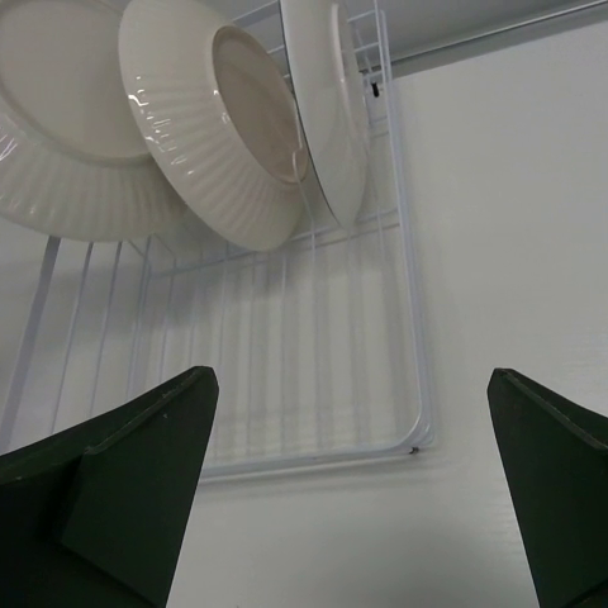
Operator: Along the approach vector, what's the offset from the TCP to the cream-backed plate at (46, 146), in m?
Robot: Depth-wise, along the approach, the cream-backed plate at (46, 146) lies in front of the fingers by 0.208 m.
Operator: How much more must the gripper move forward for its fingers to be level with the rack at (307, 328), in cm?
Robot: The rack at (307, 328) lies ahead of the gripper tips, along the gripper axis, by 18.6 cm.
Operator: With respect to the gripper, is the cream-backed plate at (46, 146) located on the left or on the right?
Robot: Horizontally, the cream-backed plate at (46, 146) is offset from the gripper to the left.
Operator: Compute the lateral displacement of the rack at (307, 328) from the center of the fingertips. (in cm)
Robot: Relative to the jaws, the side-to-side position of the rack at (307, 328) is 3.8 cm to the left.
